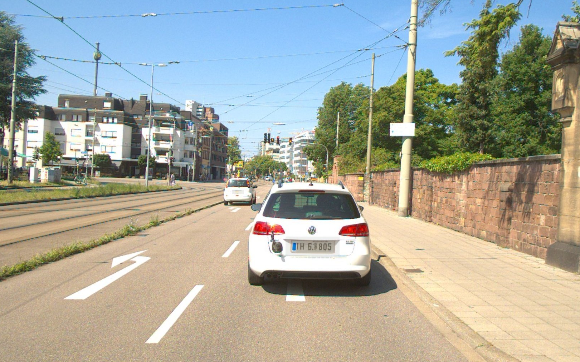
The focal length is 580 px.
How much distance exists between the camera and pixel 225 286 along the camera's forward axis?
8.15 meters

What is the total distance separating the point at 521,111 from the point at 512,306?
180ft

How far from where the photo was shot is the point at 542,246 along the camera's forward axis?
1076 cm

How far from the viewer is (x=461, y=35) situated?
35.7 feet

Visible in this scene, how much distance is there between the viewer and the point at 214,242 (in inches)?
541

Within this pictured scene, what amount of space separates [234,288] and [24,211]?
15514 mm

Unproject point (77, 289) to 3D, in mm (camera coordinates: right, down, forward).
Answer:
(-2849, 1393, 7831)

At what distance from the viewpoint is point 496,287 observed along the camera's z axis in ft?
25.8

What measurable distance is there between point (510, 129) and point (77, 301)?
167 feet

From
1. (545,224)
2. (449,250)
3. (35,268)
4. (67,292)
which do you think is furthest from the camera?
(449,250)

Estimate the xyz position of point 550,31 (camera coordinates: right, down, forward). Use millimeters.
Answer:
(4935, -2697, 10792)

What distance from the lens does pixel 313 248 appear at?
7187 millimetres

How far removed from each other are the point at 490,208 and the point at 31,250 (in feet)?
33.7

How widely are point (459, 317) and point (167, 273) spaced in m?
4.69

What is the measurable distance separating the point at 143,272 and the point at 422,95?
60282mm

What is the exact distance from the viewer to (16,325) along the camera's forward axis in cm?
598

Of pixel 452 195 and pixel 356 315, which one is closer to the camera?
pixel 356 315

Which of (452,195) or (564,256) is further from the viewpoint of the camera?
(452,195)

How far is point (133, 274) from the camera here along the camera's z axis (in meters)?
9.22

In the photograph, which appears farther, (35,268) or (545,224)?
(545,224)

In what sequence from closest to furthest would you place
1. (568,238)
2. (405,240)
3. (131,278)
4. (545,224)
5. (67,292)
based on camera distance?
(67,292), (131,278), (568,238), (545,224), (405,240)

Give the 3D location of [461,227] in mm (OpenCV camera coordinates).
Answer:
(4965, 1302, 16656)

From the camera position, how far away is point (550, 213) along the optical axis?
10.7m
